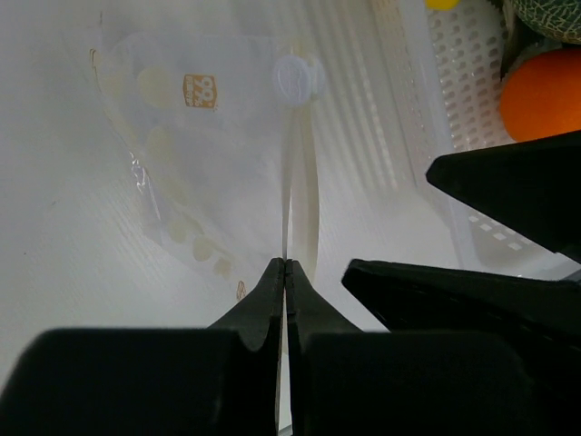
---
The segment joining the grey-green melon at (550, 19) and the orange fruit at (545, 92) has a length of 2in.
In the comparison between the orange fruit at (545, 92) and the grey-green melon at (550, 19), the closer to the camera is the grey-green melon.
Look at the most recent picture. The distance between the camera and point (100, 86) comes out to 9in.
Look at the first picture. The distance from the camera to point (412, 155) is 12in.
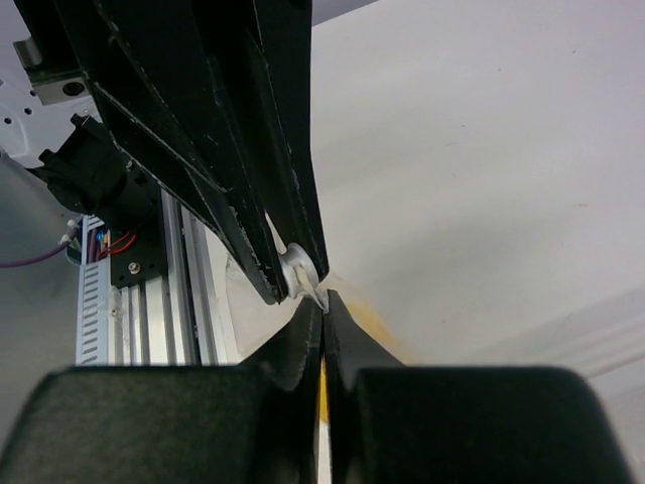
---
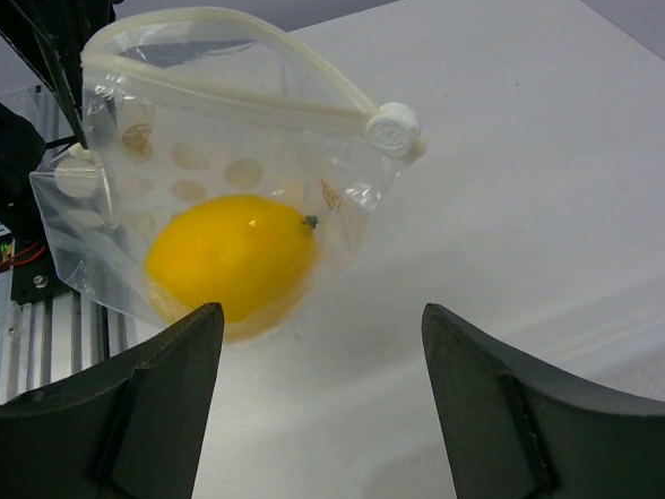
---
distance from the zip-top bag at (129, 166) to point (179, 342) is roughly 4in
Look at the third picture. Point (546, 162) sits 19in from the camera.
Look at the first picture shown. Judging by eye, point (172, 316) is 12in from the camera.
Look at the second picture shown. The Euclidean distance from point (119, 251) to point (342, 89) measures 14in.
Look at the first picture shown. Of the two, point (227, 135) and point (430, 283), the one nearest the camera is point (430, 283).
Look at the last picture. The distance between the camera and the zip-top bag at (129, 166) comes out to 7in.
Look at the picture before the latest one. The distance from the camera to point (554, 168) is 17in.
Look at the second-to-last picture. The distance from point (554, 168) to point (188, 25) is 17in.
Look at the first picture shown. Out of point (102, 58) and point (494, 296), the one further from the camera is point (102, 58).
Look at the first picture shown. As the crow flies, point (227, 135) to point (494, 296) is 9in.
